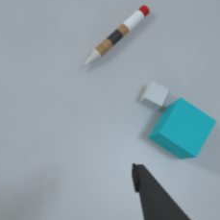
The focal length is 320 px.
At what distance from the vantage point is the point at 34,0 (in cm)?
32.6

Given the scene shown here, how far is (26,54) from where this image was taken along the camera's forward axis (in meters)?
0.313

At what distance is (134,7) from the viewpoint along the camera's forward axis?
340 millimetres

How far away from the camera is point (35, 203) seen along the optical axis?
0.942 ft

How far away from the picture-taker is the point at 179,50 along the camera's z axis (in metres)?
0.337

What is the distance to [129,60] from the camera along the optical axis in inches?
12.88

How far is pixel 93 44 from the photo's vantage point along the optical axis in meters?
0.325

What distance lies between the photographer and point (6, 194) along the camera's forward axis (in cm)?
28.5

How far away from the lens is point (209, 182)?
31.4 centimetres
